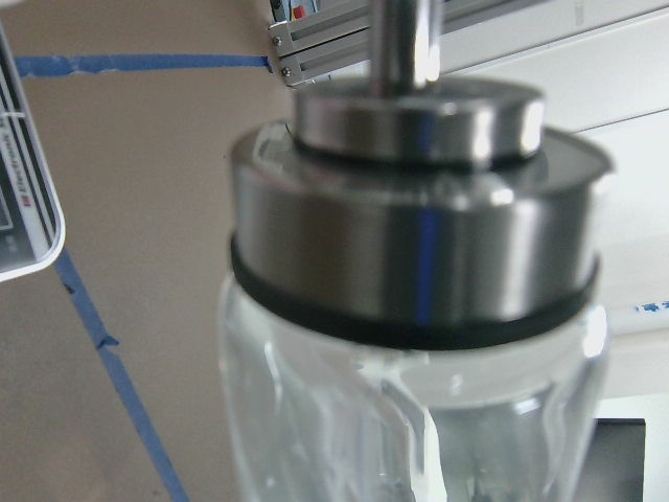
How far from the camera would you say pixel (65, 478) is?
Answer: It's about 0.197 m away.
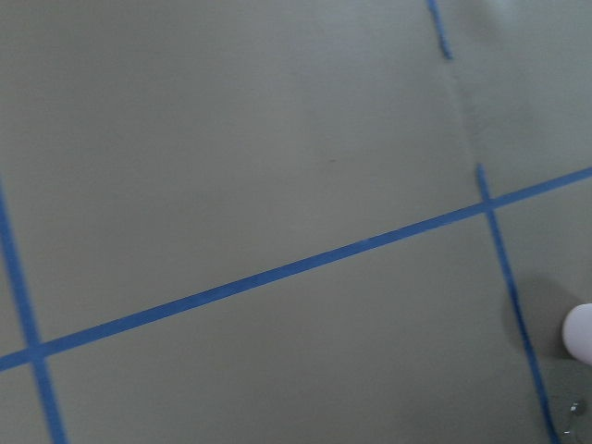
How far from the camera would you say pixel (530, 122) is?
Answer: It's about 0.443 m away.
